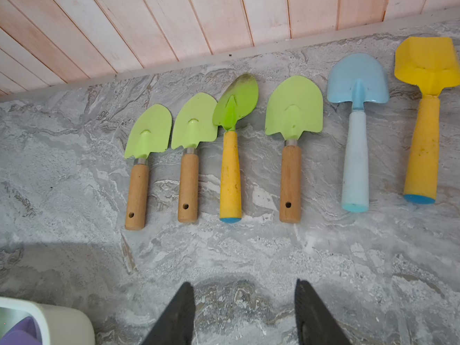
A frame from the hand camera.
Horizontal alignment with the yellow shovel near (428, 66) requires moving which way, left or right?
A) left
B) right
B) right
In the end effector frame, what up/down move lines me up with the blue shovel near (356, 79)?
A) 1.8 inches up
B) 1.8 inches down
A) 1.8 inches up
In which direction and by how much should the end effector translate sideways to align with the blue shovel near (356, 79)?
A) 5.1 inches right
B) 5.1 inches left
A) 5.1 inches right
In this picture, the yellow handle near (424, 155) is left of the gripper or right?
A) right
B) left
A) right
In the gripper's own coordinates, how far up or down is the yellow shovel near (428, 66) from its approach axis?
A) 2.4 inches down
B) 2.4 inches up
B) 2.4 inches up
Along the approach vector, what's the offset from the TCP to the blue shovel near (356, 79)?
A) 14.5 inches
B) 22.9 inches
C) 9.2 inches
D) 5.8 inches
C) 9.2 inches
